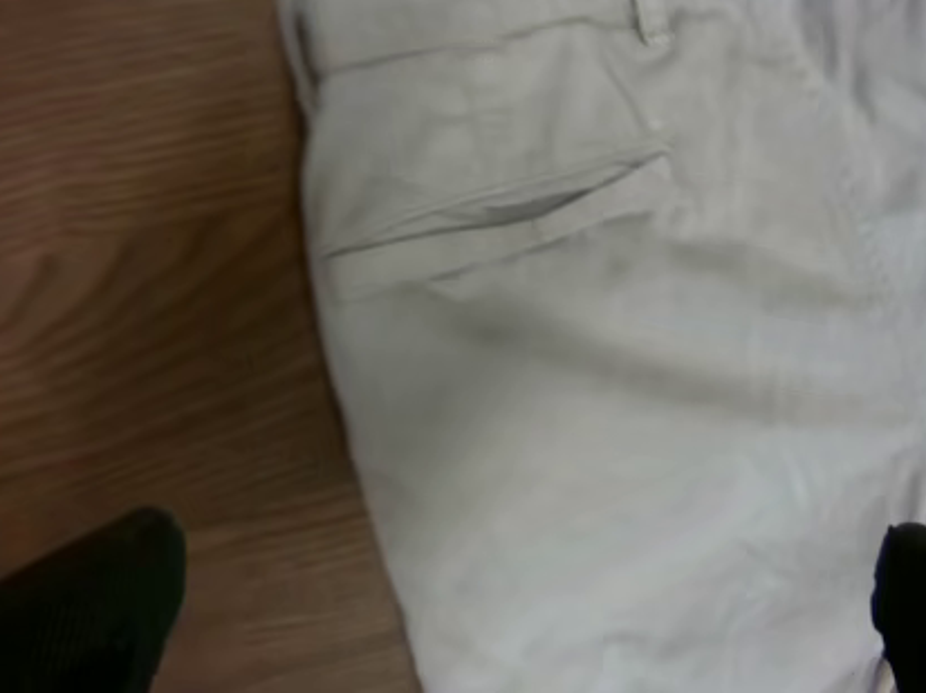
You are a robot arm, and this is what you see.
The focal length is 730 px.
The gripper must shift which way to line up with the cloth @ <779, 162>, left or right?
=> Right.
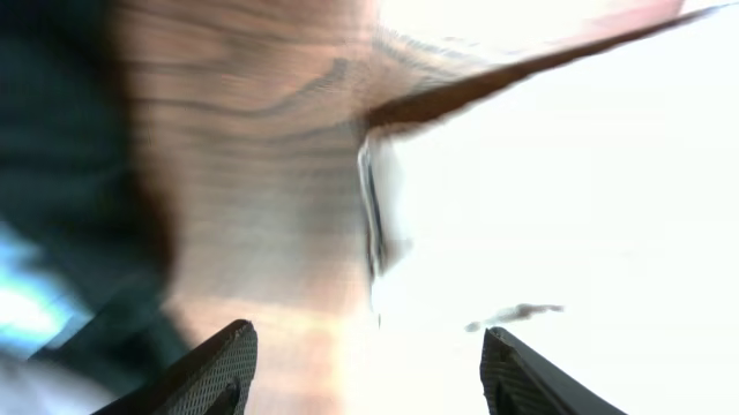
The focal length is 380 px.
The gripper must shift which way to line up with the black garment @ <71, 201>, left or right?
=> Left.
